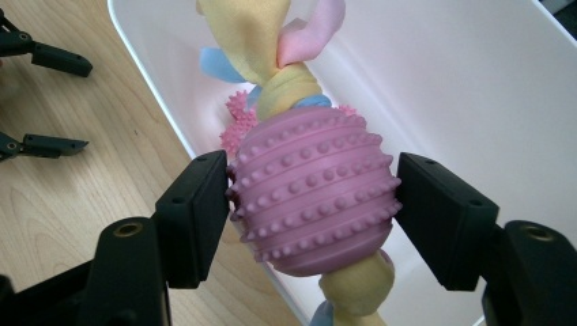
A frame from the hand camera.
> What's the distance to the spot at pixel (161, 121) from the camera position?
Around 26.8 centimeters.
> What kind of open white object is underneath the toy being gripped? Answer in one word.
bin
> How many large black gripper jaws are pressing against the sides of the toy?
two
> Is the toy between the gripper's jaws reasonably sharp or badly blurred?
reasonably sharp
